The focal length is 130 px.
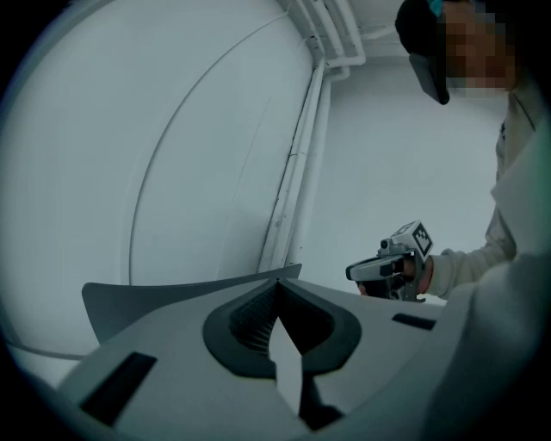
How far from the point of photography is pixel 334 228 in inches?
37.15

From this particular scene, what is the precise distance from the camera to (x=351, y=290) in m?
0.811

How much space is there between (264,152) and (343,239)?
31.50 inches

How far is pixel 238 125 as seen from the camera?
449 millimetres

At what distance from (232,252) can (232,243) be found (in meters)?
0.045

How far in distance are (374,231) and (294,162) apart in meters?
0.774

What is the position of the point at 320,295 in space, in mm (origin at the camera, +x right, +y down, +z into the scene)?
(29, 50, 76)

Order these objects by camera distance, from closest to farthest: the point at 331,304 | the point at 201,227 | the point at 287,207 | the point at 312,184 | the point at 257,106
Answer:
the point at 331,304 → the point at 201,227 → the point at 257,106 → the point at 287,207 → the point at 312,184

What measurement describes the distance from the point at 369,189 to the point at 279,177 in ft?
2.532

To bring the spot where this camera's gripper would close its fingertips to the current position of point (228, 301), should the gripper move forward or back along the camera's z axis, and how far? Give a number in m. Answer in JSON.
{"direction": "back", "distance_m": 0.040}

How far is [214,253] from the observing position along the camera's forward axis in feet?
1.528

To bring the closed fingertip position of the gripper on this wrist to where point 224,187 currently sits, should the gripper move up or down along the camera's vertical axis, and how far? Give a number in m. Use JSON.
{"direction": "up", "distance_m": 0.174}

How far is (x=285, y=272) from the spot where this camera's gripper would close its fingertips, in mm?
601

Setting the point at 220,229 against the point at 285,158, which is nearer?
the point at 220,229

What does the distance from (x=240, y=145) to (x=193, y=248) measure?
436 mm

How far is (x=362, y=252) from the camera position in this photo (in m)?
0.838

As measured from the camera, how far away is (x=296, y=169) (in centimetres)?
78.6

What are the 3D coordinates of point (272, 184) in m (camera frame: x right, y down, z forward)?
(-0.025, -0.189, 0.690)

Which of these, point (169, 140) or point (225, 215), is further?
point (225, 215)

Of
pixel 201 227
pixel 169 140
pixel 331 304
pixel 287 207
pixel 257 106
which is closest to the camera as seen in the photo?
pixel 331 304

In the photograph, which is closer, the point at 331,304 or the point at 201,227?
the point at 331,304

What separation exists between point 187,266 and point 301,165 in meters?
0.815

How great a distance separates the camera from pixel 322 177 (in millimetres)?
1052

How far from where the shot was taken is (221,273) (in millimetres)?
498

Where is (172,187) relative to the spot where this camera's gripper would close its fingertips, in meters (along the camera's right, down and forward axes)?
(-0.316, -0.148, 0.207)

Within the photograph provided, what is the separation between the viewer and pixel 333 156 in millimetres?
1078

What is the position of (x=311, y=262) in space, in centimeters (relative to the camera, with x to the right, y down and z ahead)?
(26.1, 32.9, 95.2)
